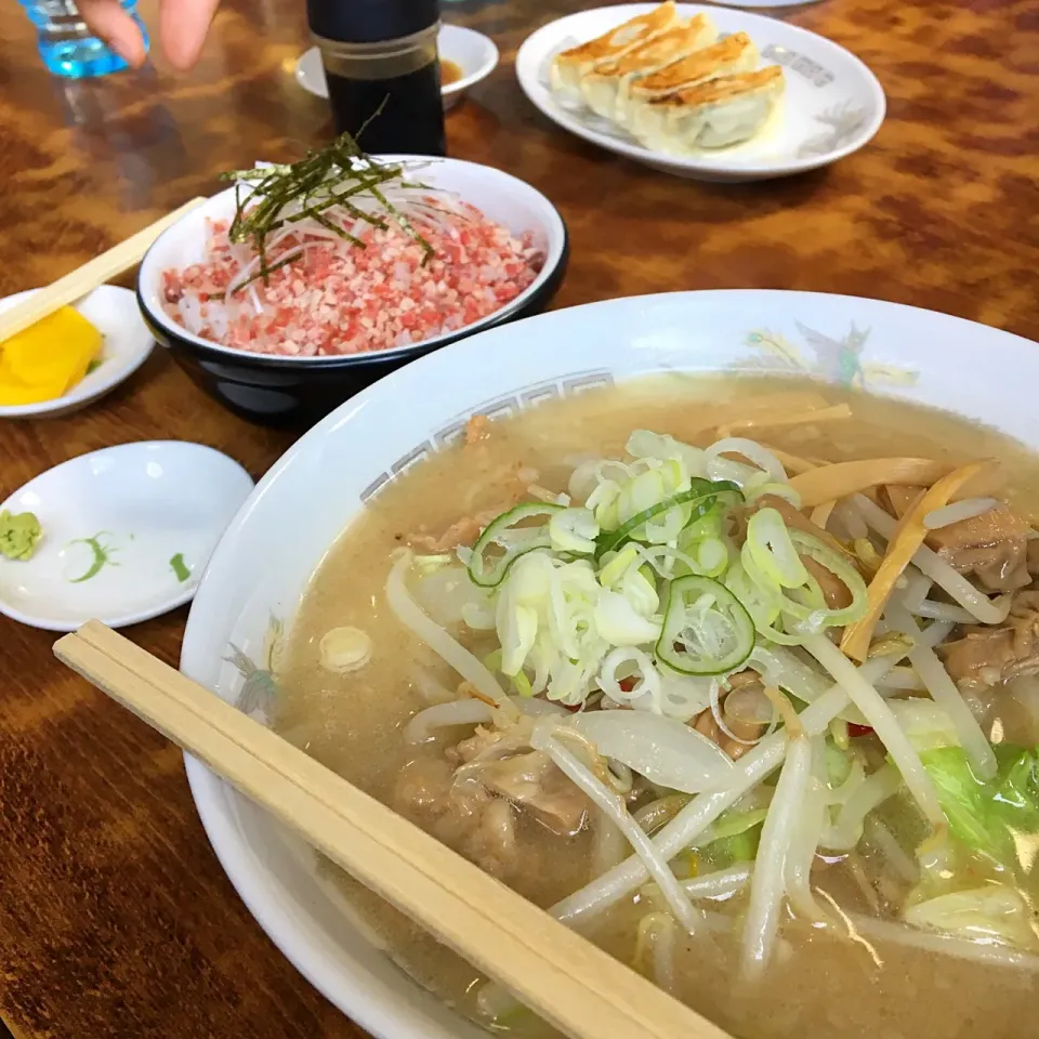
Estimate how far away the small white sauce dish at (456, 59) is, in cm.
61.1
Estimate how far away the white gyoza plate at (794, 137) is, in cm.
55.1
